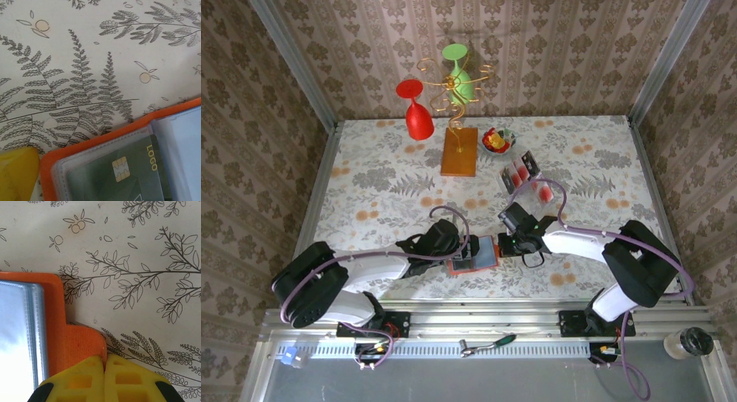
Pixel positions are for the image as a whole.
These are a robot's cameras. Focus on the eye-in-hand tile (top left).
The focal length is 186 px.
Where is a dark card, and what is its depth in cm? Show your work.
Pixel: (127, 172)
Edge pixels: (70, 191), (163, 166)
Size in pixels = √((163 − 70)² + (191 − 166)²) = 96 px
True size ≈ 5.4 cm
Distance from the camera = focal length × true size / size in pixels = 186 × 5.4 / 96 = 10.5 cm
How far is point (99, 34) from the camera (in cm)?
12.4
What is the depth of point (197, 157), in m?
0.125
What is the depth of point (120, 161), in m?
0.099
